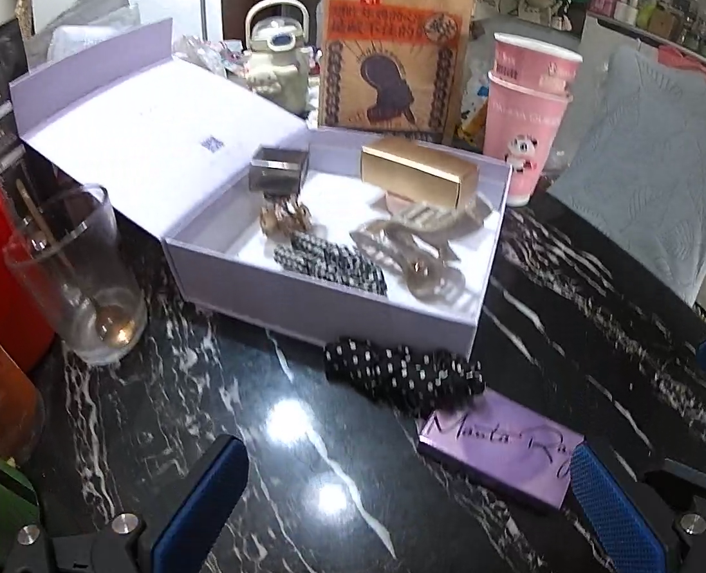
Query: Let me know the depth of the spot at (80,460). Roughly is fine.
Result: Roughly 20 cm
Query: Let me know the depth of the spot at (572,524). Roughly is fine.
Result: Roughly 17 cm
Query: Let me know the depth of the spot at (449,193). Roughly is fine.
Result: Roughly 32 cm
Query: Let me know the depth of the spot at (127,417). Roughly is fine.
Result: Roughly 23 cm
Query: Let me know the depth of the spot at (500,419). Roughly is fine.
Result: Roughly 20 cm
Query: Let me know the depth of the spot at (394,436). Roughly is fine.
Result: Roughly 22 cm
